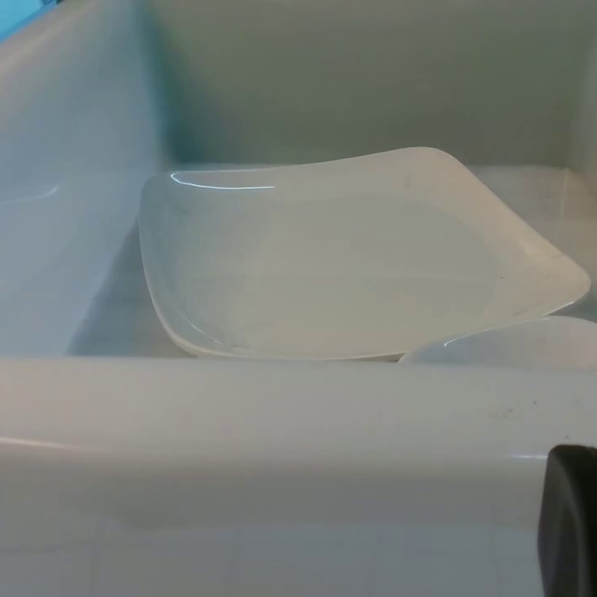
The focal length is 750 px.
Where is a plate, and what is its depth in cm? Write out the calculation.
Location: (355, 258)
Edges: (147, 279), (544, 239)
Apparent size = √((544 - 147)² + (279 - 239)²) = 399 px
Actual size ≈ 24.8 cm
Distance = focal length × actual size / apparent size = 750 × 24.8 / 399 = 46.6 cm
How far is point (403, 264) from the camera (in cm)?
45.7
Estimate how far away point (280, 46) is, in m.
0.54
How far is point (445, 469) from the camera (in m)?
0.14
